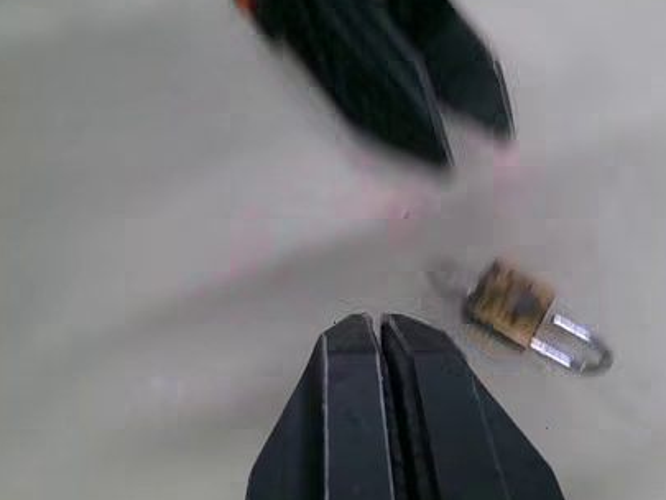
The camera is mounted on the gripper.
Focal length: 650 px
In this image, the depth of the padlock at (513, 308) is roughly 0.213 m.
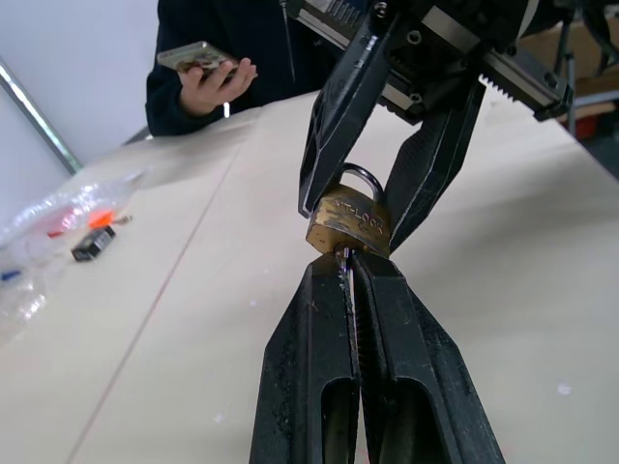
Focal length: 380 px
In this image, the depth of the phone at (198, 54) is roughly 0.500 m.
